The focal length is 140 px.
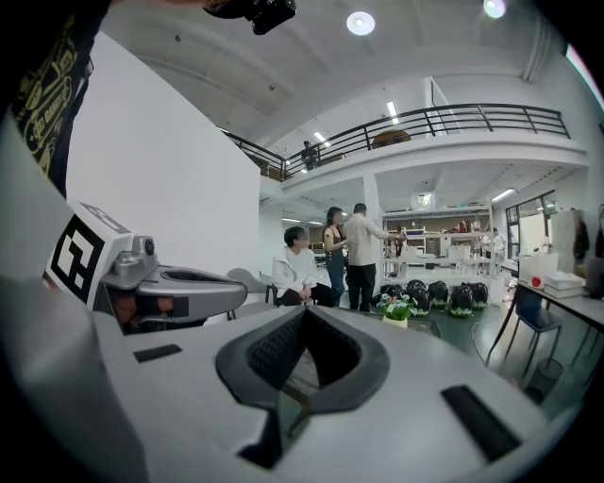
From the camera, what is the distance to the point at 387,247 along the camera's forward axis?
7.936 feet

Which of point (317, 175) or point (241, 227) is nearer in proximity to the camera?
point (241, 227)

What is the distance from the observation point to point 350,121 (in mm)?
4177

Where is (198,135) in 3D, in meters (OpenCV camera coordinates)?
(-1.029, -1.002, 1.004)

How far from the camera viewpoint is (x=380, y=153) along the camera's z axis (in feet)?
7.31

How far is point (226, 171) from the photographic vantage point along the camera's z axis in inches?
52.12

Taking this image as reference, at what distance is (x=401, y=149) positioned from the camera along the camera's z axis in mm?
1978

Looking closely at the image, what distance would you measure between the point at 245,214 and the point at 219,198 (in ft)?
1.16

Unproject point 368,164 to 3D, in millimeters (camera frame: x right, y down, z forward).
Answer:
(1221, -1457, 2476)

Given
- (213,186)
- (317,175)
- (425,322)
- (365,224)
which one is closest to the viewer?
(425,322)

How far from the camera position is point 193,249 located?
3.400 feet

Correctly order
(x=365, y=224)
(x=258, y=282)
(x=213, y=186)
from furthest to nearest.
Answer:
(x=365, y=224) → (x=258, y=282) → (x=213, y=186)

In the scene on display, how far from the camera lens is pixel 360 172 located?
259.3cm

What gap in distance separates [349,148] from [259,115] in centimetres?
356.7

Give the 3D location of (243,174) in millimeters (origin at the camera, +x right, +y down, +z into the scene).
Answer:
(-722, -754, 1519)

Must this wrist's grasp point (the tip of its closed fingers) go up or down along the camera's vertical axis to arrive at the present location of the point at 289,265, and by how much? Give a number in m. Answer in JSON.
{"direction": "down", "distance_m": 0.225}

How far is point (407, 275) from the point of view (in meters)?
2.45

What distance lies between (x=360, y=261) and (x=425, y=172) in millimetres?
2342

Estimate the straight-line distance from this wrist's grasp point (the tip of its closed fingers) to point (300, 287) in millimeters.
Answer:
1415

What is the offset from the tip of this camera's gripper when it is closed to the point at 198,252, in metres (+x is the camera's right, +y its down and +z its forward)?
(-0.922, 0.060, 0.967)

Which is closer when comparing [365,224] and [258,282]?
[258,282]

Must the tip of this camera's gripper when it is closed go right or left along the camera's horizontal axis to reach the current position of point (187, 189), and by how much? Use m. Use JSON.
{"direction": "left", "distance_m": 0.997}

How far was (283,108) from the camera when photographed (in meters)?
3.62

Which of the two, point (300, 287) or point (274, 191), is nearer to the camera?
point (300, 287)

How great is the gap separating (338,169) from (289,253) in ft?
7.56

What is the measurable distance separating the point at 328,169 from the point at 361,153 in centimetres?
79.4

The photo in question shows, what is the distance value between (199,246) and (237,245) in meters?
0.41
